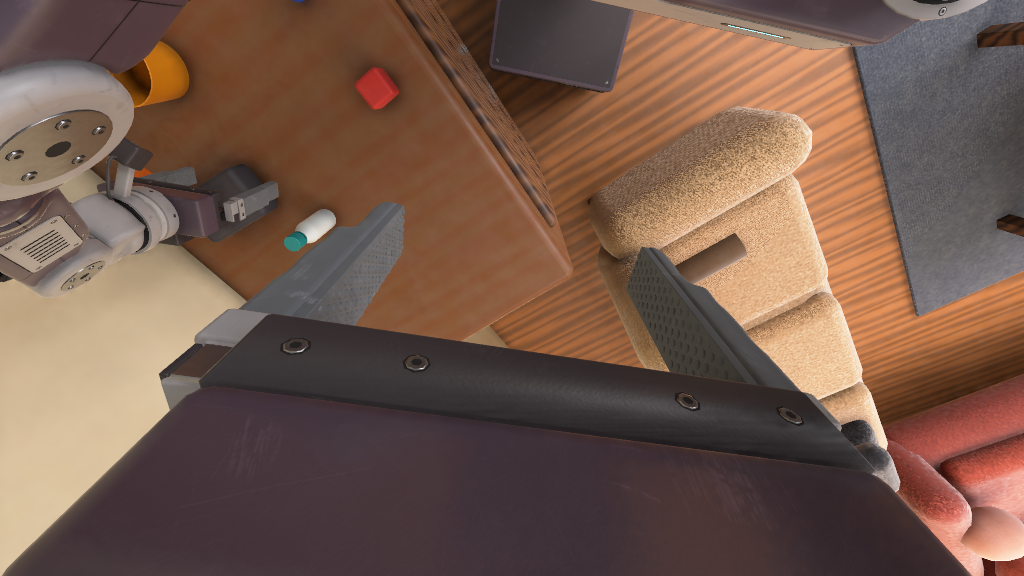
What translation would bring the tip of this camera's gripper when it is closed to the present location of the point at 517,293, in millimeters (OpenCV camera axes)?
(7, 30, 629)

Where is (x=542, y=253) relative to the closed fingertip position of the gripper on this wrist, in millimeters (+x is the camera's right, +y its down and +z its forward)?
(56, -50, 586)

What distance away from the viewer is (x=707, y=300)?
14.1cm

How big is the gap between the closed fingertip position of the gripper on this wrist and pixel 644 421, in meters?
0.127

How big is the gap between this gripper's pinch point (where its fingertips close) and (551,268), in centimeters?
60.7

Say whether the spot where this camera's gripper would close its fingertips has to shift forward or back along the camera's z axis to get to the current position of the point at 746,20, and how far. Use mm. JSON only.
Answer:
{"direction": "forward", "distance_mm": 135}

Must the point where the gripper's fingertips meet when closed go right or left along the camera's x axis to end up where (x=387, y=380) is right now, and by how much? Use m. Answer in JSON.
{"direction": "left", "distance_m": 0.025}

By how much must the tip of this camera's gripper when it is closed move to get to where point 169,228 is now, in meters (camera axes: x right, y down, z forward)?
(-0.404, -0.051, 0.268)

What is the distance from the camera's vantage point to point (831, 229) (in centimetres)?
167.1

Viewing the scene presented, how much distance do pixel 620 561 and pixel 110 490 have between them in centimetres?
5.6

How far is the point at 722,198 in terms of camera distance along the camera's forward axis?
3.096 feet

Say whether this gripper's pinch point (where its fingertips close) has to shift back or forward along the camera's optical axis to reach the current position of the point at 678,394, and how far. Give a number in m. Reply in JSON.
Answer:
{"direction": "back", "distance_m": 0.111}

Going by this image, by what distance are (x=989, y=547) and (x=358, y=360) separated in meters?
2.583

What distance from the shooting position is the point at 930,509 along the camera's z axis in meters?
1.579

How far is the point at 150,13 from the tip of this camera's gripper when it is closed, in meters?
0.214

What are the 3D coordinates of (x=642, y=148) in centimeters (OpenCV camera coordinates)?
(50.9, -54.5, 151.4)

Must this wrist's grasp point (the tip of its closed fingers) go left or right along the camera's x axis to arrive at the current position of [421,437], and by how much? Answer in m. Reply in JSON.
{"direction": "left", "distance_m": 0.017}

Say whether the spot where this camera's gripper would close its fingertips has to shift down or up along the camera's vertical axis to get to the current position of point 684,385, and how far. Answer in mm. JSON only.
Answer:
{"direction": "down", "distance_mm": 38}

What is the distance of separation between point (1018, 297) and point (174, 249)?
3.234 meters

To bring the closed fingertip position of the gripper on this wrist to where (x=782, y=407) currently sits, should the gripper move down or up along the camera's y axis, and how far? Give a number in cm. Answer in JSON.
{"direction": "down", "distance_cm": 4.2}
